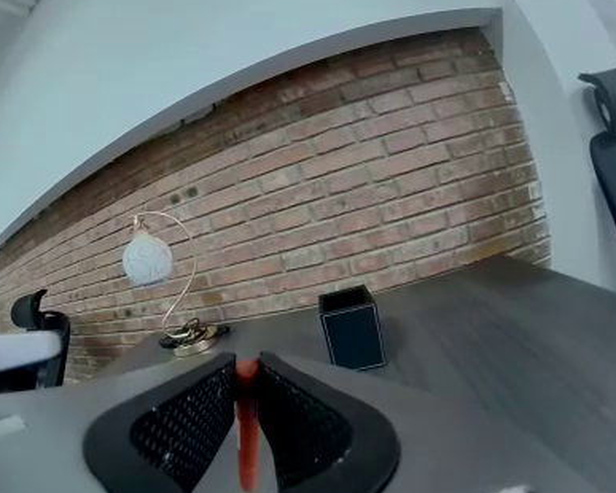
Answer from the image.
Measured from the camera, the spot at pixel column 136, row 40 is 482 mm away.
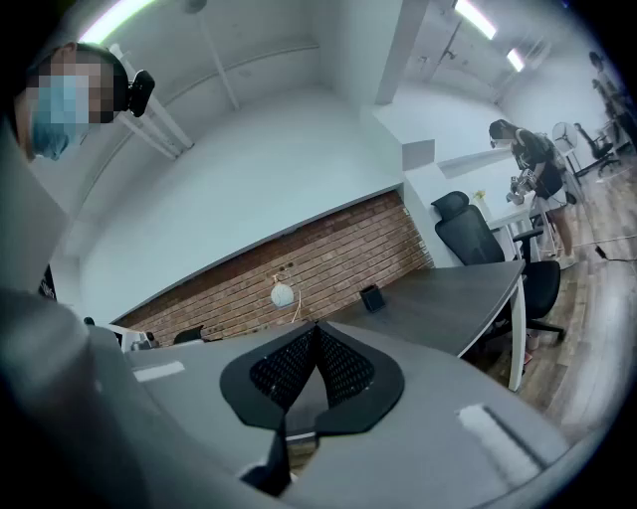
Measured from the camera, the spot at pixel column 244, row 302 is 1027 mm away.
